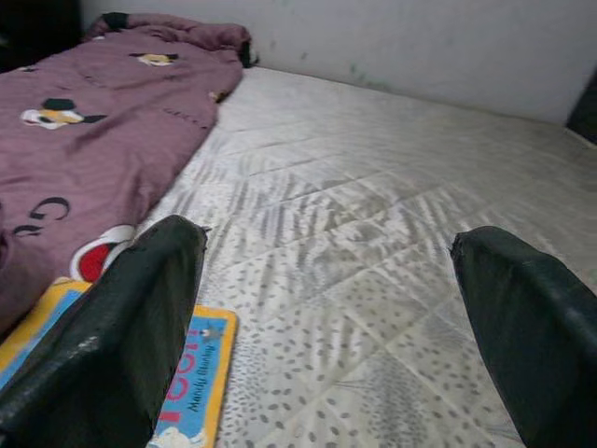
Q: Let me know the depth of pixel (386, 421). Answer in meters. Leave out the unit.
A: 0.332
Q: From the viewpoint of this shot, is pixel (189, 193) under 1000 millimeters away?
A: Yes
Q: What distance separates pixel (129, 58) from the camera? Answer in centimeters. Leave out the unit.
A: 102.8
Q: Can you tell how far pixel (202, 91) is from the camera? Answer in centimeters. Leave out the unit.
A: 91.1
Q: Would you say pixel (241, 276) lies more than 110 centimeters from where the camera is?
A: No
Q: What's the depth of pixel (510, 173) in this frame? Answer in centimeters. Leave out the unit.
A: 91.9
